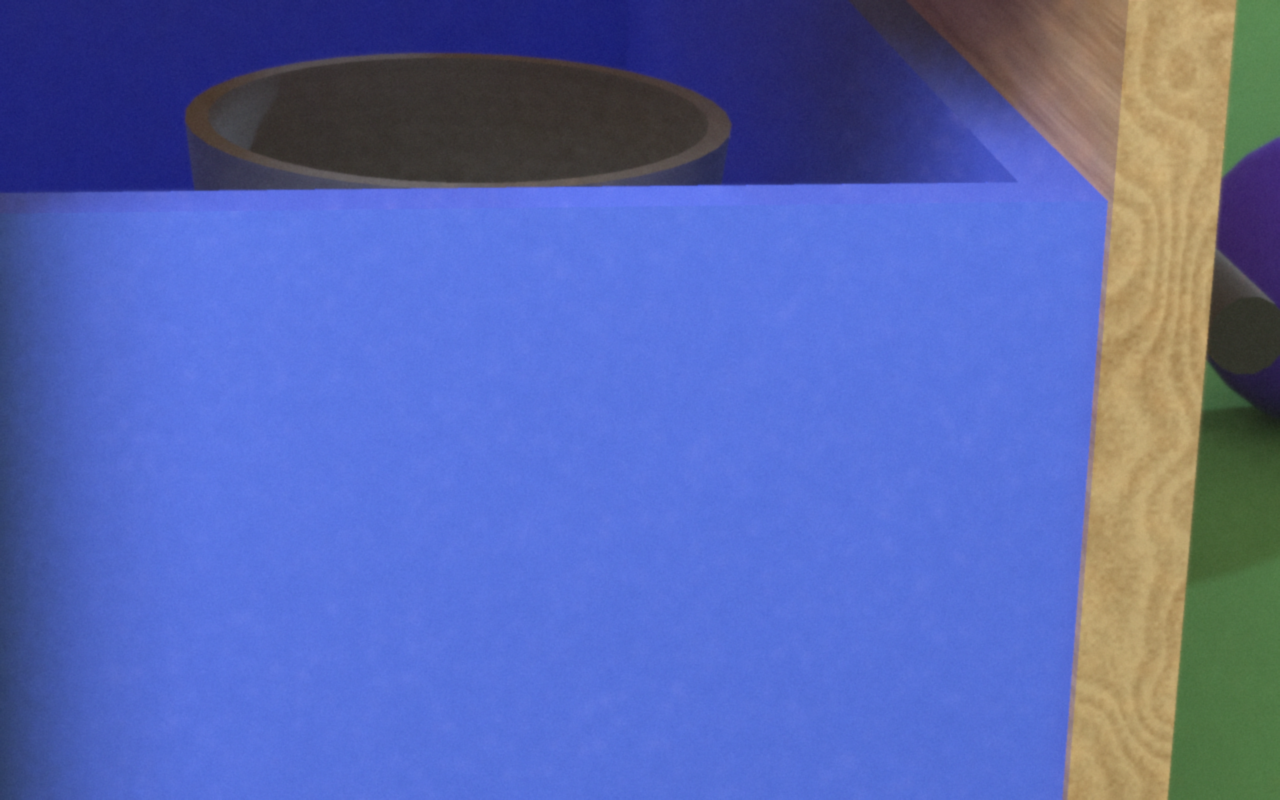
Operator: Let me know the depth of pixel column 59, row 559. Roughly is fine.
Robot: 39 cm
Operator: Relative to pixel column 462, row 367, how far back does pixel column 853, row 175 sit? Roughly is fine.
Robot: 10 cm
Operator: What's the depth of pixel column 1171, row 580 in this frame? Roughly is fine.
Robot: 41 cm
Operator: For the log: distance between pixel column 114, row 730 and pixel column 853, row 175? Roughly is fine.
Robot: 14 cm
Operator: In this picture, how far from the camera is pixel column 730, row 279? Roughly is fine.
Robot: 39 cm
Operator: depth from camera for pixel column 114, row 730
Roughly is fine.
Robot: 40 cm
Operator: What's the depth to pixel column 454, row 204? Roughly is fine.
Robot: 39 cm
